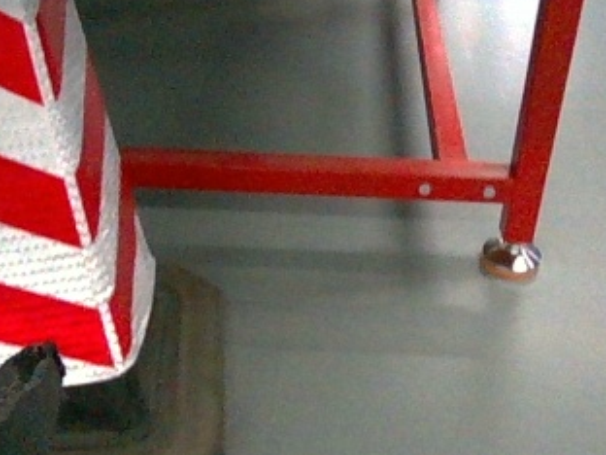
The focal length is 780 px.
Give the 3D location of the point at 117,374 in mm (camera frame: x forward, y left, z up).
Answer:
(751, 179, -141)

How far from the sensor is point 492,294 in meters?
1.027

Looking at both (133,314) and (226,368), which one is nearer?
(133,314)

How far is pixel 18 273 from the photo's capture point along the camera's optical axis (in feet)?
2.259

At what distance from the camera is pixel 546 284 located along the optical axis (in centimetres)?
104.3

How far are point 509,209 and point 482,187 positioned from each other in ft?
0.164

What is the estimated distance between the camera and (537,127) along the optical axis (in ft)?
3.075

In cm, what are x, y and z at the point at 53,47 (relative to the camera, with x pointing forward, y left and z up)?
(63.1, 20.7, 14.9)

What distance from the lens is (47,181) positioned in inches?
25.63

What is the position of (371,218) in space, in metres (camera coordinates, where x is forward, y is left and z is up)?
(1.171, -0.102, 0.015)

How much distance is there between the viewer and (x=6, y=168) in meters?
0.641

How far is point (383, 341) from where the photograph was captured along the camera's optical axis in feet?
3.118

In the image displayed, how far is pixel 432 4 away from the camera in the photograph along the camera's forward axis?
1.553 meters

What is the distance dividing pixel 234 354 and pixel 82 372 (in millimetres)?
224

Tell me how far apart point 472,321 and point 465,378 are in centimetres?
10.0

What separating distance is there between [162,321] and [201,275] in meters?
0.182

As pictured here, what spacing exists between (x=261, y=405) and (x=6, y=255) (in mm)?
330

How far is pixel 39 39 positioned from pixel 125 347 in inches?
12.03

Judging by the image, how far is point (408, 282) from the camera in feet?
3.427
